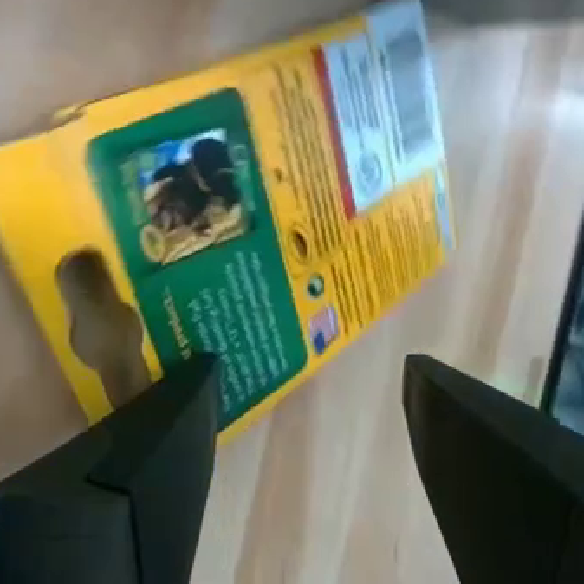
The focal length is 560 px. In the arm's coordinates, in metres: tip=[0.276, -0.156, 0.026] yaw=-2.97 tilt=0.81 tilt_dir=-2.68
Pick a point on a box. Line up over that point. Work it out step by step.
Box: pixel (233, 186)
Spot straight below the gripper: (241, 354)
Offset right in the picture ≈ -0.003 m
Offset up in the picture ≈ 0.036 m
Picture right, in the arm's axes = (cos(yaw), sin(yaw)) = (cos(-2.97), sin(-2.97)) = (-0.985, -0.171)
Picture up, in the arm's axes = (-sin(yaw), cos(yaw)) = (0.171, -0.985)
Move = offset right · picture right + offset up · picture up = -0.003 · (-0.985, -0.171) + 0.036 · (0.171, -0.985) = (0.009, -0.035) m
Target = tip + move = (0.276, -0.156) + (0.009, -0.035) = (0.285, -0.191) m
Length of the move = √(0.009² + (-0.035)²) = 0.036 m
Lined up before moving (within 0.02 m)? 0.036 ≥ 0.02, so no
